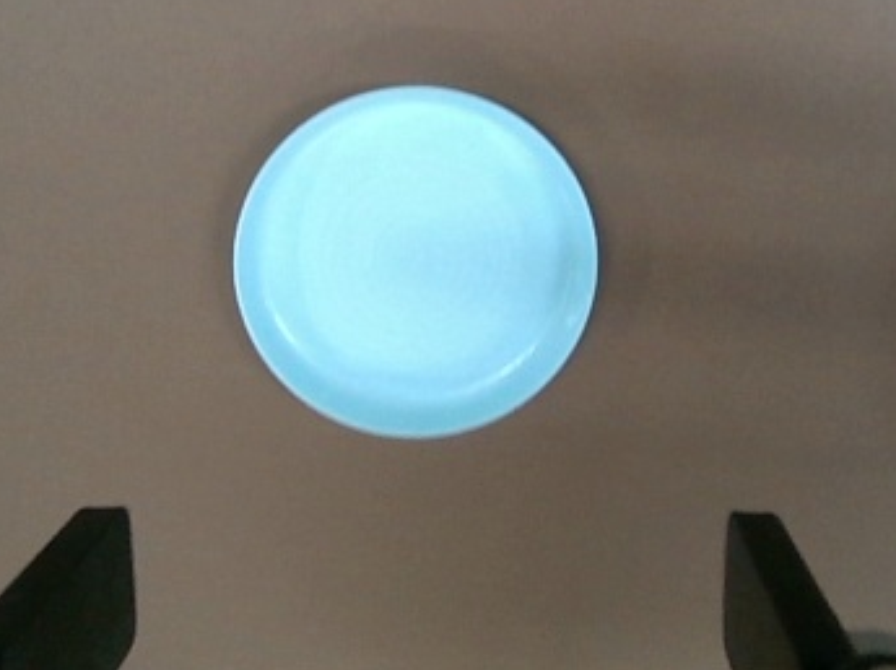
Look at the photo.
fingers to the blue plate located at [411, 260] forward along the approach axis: 14.4 inches
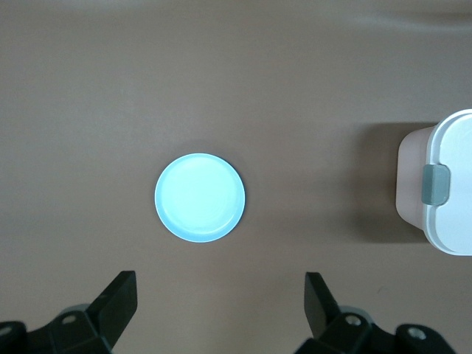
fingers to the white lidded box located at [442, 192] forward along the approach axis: 11.4 inches
